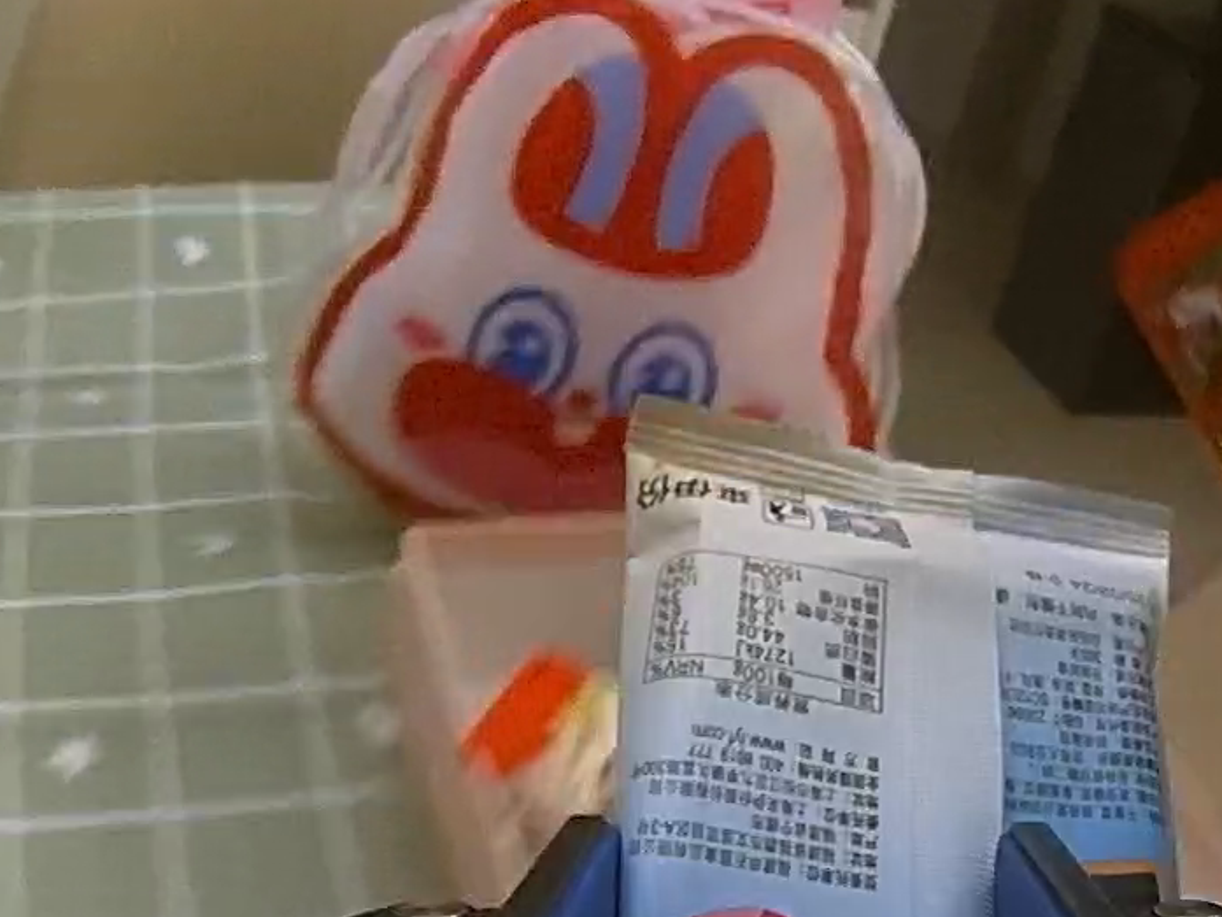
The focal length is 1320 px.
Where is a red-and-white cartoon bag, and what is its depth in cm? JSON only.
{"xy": [614, 183], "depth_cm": 39.9}
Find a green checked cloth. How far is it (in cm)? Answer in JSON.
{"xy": [0, 649], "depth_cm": 36.8}
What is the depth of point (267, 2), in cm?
79.4
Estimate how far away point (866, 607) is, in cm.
17.5
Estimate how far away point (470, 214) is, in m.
0.40
